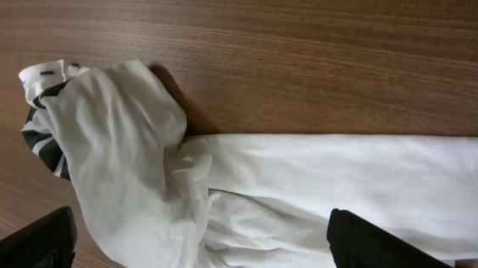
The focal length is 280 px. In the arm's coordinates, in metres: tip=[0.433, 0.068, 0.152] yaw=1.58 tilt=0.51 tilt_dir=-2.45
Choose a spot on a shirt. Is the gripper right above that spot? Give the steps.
Shirt: pixel (280, 190)
Going straight down, the gripper lands at: (269, 153)
Offset right in the image ≈ 0.010 m
Offset up in the image ≈ -0.032 m
Image right, in the arm's axes = (cos(yaw), sin(yaw)) = (cos(1.58), sin(1.58)) = (-0.009, 1.000)
Image up, in the arm's axes = (-sin(yaw), cos(yaw)) = (-1.000, -0.009)
Move = offset right × image right + offset up × image up = 0.010 × (-0.009, 1.000) + (-0.032) × (-1.000, -0.009) = (0.032, 0.010) m
Target = tip + move = (0.433, 0.068) + (0.032, 0.010) = (0.465, 0.078) m
Distance to move = √(0.032² + 0.010²) = 0.034 m
Lined up (within 0.02 m)? 0.034 ≥ 0.02, so no
